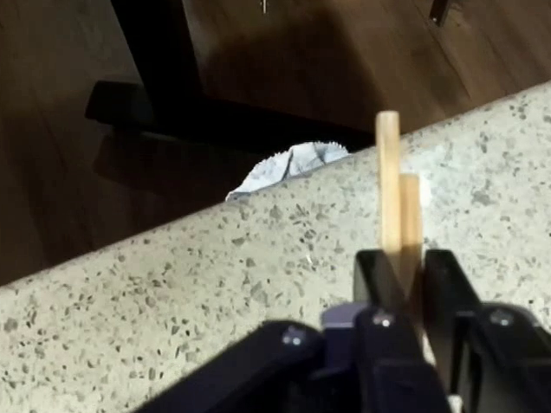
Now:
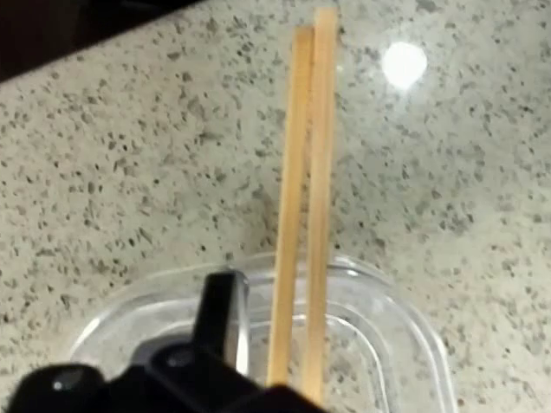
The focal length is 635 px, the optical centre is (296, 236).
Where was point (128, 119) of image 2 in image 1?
[192, 304]
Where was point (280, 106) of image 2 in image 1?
[341, 294]
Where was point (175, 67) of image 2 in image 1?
[239, 253]
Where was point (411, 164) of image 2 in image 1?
hidden
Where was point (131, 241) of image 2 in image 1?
out of view
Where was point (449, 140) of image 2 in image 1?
hidden
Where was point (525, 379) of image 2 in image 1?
out of view
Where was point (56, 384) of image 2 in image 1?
on the gripper
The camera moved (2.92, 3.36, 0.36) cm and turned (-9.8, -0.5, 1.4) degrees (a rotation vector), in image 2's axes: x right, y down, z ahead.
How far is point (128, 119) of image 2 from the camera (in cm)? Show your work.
In image 1: (192, 304)
Lens distortion: small
With the camera's turn undone = (192, 304) rotated by (9.8, 0.5, -1.4) degrees = (198, 198)
Shift in y = 198 - 119 = 79 px
Pixels from centre = 198 - 236 = -38 px
Depth = (focal length × move down - pixels from centre × move ahead) / shift = (635 × 3.36 - (-38) × 0.36) / 79 = (2133.6 - (-13.68)) / 79 = 2147.28 / 79 = 27.2 cm
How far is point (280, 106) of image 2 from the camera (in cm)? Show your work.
In image 1: (341, 294)
Lens distortion: small
With the camera's turn undone = (341, 294) rotated by (9.8, 0.5, -1.4) degrees = (347, 184)
Shift in y = 184 - 106 = 78 px
Pixels from centre = 184 - 236 = -52 px
Depth = (focal length × move down - pixels from centre × move ahead) / shift = (635 × 3.36 - (-52) × 0.36) / 78 = (2133.6 - (-18.72)) / 78 = 2152.32 / 78 = 27.6 cm
